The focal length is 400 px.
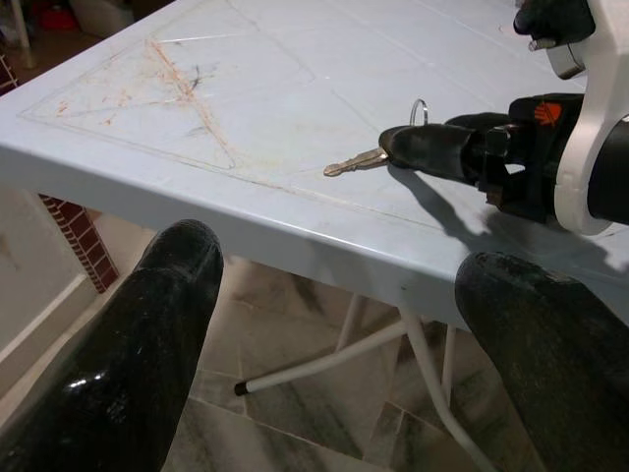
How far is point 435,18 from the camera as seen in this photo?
1.563 ft

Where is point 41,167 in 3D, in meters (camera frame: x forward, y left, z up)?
(0.272, 0.187, 0.045)

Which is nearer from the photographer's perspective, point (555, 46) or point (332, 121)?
point (555, 46)

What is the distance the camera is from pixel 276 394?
0.871m

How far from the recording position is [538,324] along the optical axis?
2.79 inches

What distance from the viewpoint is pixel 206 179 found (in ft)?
0.852

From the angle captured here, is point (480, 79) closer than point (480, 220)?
No

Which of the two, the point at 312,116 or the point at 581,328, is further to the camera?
the point at 312,116

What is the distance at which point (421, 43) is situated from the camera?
1.387 ft

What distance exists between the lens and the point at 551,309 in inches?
2.72

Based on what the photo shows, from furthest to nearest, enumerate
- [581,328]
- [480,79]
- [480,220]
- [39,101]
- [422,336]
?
1. [422,336]
2. [480,79]
3. [39,101]
4. [480,220]
5. [581,328]

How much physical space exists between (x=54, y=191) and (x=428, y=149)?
9.93 inches

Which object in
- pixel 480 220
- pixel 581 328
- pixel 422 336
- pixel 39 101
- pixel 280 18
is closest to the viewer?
pixel 581 328

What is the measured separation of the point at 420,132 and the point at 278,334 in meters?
0.788

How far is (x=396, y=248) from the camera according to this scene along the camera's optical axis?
23.0 centimetres

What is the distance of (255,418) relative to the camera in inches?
33.18

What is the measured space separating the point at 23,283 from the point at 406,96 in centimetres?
85.8

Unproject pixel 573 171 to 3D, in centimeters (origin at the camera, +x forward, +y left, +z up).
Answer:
(16.7, -10.8, 2.6)

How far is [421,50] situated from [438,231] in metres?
0.256

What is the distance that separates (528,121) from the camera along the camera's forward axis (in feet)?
0.610

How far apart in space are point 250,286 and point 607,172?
0.924 metres

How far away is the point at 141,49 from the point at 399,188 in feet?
0.934

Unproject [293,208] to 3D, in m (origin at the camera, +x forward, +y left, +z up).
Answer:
(0.246, 0.014, 0.015)
